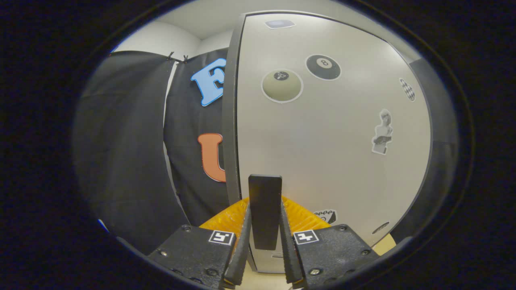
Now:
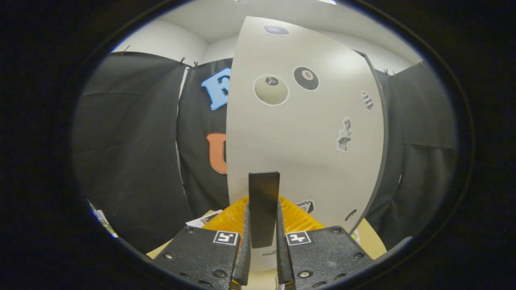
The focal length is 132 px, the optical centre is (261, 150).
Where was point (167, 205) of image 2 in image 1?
[161, 215]
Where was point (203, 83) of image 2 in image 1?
[193, 77]
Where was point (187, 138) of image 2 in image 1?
[177, 141]
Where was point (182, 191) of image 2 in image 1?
[177, 199]
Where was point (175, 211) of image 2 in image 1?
[171, 221]
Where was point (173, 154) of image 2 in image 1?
[163, 159]
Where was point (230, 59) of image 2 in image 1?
[225, 50]
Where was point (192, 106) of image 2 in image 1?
[181, 104]
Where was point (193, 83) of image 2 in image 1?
[182, 78]
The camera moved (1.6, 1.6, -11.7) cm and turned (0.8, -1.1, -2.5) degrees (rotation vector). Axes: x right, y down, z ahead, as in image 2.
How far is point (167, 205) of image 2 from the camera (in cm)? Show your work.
Match in image 1: (161, 215)
Lens distortion: too large to triangulate
Depth ≈ 71.3 cm
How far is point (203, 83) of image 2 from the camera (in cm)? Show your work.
Match in image 1: (193, 77)
Lens distortion: too large to triangulate
Depth ≈ 81.1 cm
